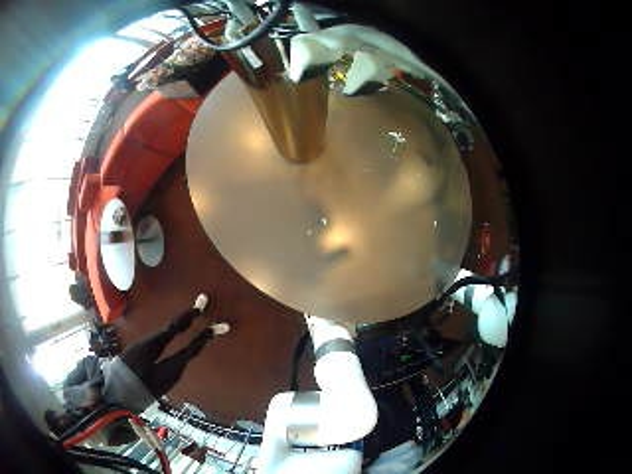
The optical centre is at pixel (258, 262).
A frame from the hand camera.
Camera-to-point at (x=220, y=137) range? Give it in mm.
~306 millimeters
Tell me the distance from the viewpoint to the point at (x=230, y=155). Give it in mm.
~309 millimeters
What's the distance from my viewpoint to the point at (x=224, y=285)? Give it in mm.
~1355 millimeters
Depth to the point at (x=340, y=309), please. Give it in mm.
~305 millimeters
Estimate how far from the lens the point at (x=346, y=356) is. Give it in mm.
~221 millimeters
